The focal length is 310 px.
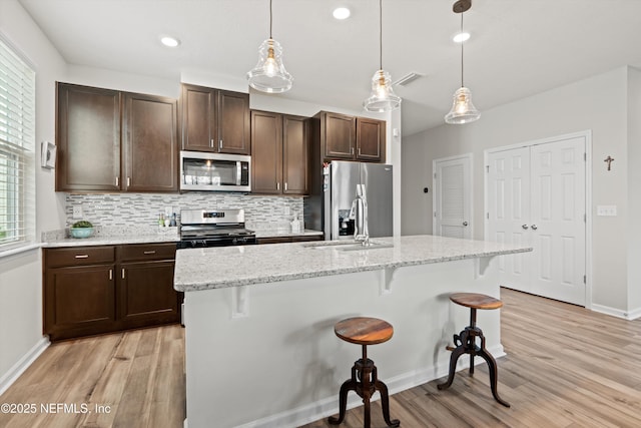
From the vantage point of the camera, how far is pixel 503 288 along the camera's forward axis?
15.1 ft

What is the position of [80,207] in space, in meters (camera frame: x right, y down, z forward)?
(-2.57, -0.06, 3.32)

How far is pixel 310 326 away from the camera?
68.7 inches

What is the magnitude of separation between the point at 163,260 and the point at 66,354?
3.38 feet

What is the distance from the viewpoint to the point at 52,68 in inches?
113

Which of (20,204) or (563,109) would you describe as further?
(563,109)

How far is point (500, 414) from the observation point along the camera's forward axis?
1.76 meters

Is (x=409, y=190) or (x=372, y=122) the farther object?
(x=409, y=190)

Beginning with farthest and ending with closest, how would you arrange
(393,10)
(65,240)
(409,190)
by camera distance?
(409,190)
(65,240)
(393,10)

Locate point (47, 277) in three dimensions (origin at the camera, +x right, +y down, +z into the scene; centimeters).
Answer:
(-237, 55, 268)

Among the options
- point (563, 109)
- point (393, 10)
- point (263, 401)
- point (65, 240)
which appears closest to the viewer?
point (263, 401)

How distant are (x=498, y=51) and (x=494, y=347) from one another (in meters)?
2.67

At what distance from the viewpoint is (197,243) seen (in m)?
3.19

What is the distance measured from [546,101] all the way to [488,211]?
164 centimetres

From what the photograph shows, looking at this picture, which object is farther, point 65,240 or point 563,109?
point 563,109

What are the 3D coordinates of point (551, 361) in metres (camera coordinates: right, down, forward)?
(1.77, 1.13, 2.36)

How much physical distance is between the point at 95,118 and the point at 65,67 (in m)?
0.64

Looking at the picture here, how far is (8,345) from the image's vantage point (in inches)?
83.4

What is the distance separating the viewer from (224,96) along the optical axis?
3496 millimetres

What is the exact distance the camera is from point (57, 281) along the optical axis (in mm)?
2725

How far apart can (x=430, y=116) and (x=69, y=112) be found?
4.77 m

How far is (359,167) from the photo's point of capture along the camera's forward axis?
388 centimetres

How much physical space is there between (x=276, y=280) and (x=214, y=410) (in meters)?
0.76
